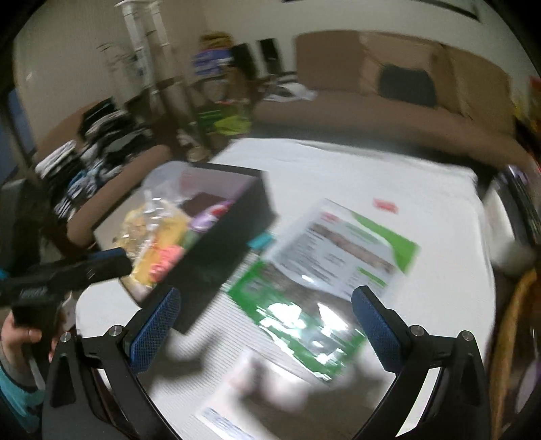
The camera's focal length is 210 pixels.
The photo places pixel (x=281, y=143) at a depth of 632mm.
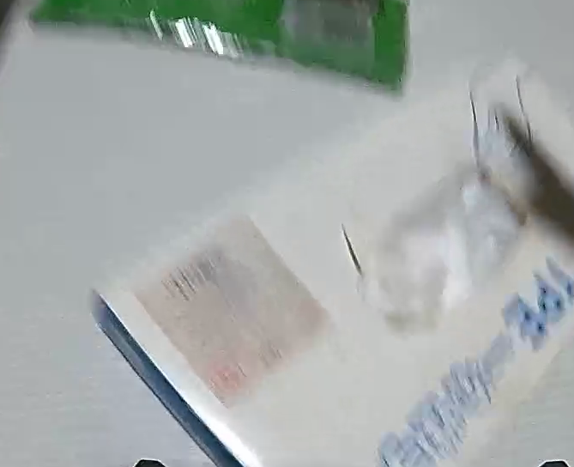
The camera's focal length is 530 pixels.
The photo places pixel (x=72, y=282) at a depth of 197mm.
